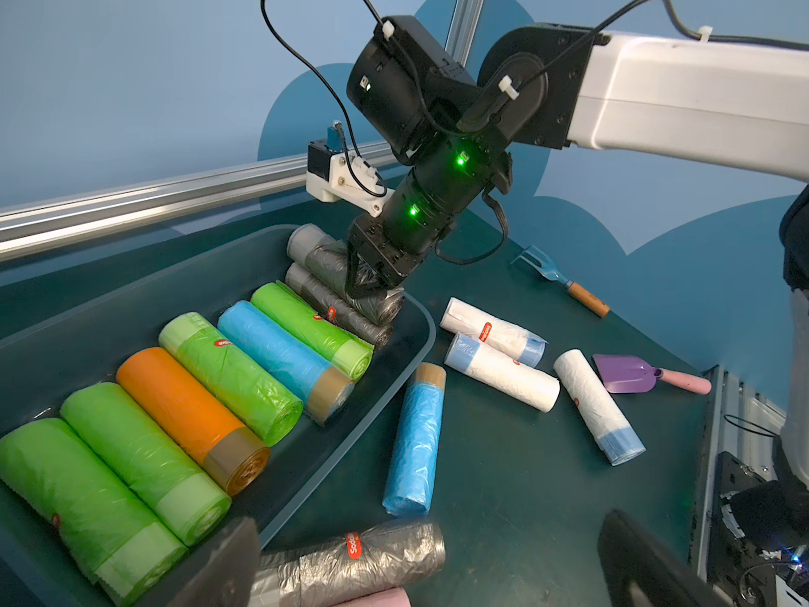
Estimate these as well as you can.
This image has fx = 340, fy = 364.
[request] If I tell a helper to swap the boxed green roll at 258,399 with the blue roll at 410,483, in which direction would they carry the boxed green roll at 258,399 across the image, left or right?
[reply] Right
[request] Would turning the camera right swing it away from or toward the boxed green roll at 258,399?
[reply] Away from
